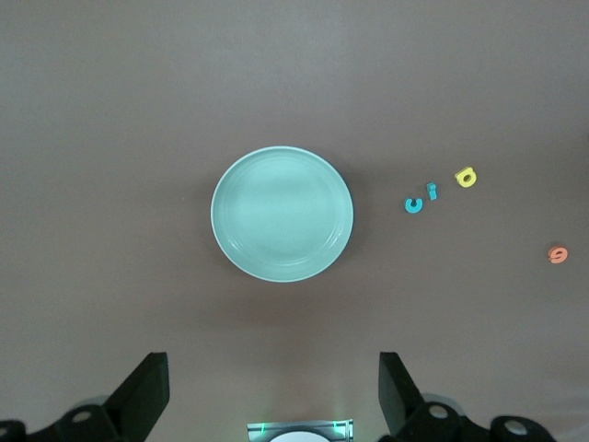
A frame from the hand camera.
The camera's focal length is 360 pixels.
Estimate how much forward motion is left before the fingertips come level with the green plate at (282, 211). (in centimetres)
approx. 35.7 cm
As viewed from the wrist camera, by how much is the green plate above or below the gripper's line, in centimetres?
up: 5.1 cm
